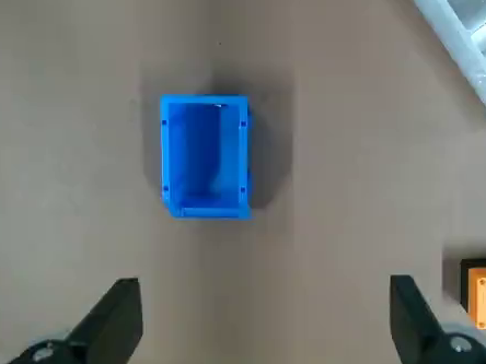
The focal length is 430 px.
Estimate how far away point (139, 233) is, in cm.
65.3
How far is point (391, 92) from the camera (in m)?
0.619
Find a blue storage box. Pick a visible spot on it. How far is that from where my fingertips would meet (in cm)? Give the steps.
Where the fingertips would meet: pixel (269, 279), depth ≈ 15.6 cm
Blue storage box: pixel (205, 133), depth ≈ 62.8 cm
Ahead = object depth - fingertip depth = 62.8 - 15.6 = 47.2 cm
Right of the fingertips ≈ -12.1 cm
Down from the fingertips ≈ -5.0 cm
Distance = sqrt(ahead^2 + right^2 + down^2) = sqrt(47.2^2 + (-12.1)^2 + (-5.0)^2) = 49.0 cm
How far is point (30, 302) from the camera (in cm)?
67.0
